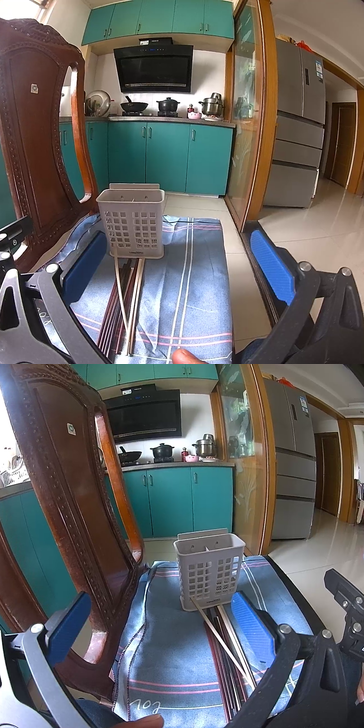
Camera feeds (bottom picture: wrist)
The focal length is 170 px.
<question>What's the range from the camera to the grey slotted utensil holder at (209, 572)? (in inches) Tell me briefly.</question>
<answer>Roughly 13.5 inches.</answer>
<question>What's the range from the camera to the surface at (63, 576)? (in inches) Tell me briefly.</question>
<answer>Roughly 30.8 inches.</answer>
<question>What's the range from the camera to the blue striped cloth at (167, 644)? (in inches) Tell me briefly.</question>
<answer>Roughly 11.5 inches.</answer>
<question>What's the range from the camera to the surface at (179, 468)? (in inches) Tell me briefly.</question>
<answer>Roughly 58.8 inches.</answer>
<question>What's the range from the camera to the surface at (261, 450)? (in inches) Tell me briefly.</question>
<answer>Roughly 41.8 inches.</answer>
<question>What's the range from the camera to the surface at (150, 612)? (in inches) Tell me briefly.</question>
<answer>Roughly 14.5 inches.</answer>
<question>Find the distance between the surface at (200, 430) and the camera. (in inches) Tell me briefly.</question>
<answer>It's roughly 67.8 inches from the lens.</answer>
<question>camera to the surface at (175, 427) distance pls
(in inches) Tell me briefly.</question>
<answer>Maybe 64.8 inches.</answer>
